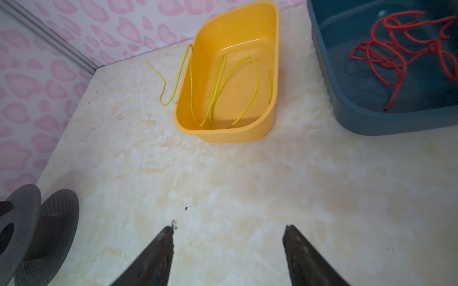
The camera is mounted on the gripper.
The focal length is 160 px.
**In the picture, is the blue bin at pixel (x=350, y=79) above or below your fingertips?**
above

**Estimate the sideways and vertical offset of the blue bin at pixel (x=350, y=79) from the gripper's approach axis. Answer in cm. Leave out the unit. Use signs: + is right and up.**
[+18.6, +6.1]

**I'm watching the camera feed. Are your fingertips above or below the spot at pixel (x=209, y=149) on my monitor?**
below

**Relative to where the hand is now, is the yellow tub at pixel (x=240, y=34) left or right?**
right

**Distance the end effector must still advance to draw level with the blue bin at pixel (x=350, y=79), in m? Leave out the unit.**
0.190

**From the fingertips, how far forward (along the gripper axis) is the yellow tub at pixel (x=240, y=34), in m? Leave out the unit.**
0.332

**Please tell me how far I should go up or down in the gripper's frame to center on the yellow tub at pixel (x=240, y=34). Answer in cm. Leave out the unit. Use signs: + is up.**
+12.9

